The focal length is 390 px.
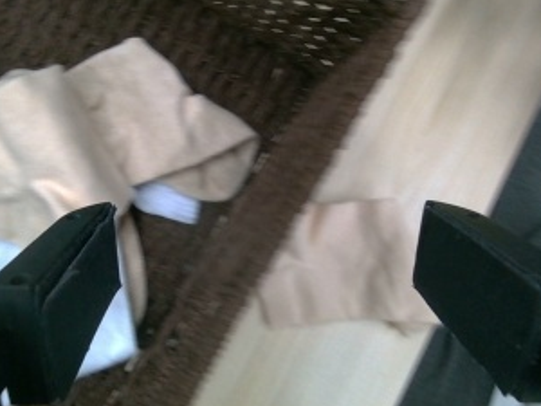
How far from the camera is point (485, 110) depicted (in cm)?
31.8

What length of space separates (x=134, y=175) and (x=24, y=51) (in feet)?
0.358

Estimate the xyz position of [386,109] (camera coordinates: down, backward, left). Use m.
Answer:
(-0.069, -0.296, -0.084)

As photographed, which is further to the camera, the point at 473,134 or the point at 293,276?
the point at 473,134

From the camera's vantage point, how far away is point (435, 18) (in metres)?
0.312

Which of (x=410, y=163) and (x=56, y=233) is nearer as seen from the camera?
(x=56, y=233)

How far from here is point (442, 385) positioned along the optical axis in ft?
1.204

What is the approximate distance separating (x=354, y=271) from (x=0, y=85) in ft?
0.778

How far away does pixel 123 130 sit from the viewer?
0.743 feet

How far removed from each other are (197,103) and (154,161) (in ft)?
0.140

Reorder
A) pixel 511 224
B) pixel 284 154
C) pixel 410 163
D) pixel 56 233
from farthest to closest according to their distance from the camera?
1. pixel 511 224
2. pixel 410 163
3. pixel 284 154
4. pixel 56 233

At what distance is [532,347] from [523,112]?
31.4cm

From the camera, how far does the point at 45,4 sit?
0.769 feet

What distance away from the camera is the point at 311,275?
272 mm

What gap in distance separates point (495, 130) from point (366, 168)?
4.40 inches

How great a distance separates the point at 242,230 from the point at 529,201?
313 millimetres

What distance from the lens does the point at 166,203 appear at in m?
0.235

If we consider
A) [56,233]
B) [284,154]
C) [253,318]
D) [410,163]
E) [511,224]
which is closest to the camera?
[56,233]

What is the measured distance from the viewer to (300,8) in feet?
0.689

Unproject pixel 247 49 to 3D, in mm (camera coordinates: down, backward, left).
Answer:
(-104, -264, 16)

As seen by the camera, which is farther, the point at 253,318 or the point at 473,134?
the point at 473,134

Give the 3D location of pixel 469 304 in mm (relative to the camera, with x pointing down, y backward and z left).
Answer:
(20, -82, -39)

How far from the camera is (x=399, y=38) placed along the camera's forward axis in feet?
0.535
